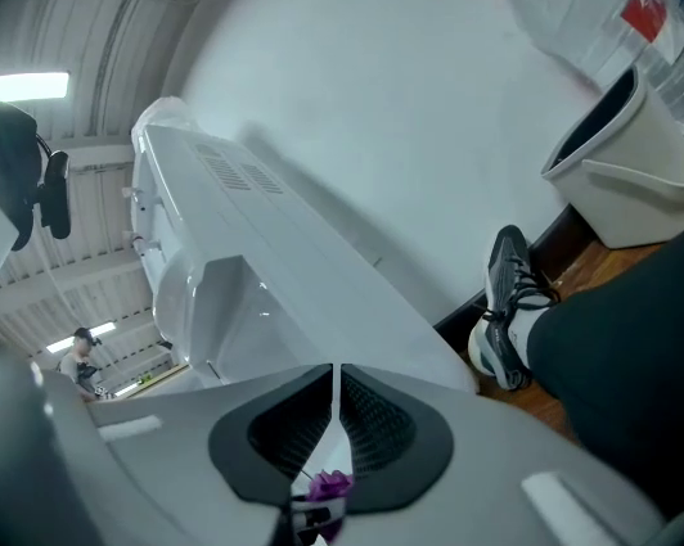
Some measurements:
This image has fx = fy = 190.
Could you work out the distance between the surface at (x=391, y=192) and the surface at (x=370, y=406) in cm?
45.1 centimetres
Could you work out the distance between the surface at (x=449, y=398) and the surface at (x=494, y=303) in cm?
30.7 centimetres
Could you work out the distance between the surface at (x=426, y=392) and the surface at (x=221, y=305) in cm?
23.1 centimetres
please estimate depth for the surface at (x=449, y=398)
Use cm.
6.6 centimetres
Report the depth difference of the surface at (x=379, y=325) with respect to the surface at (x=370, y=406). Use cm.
17.4 centimetres
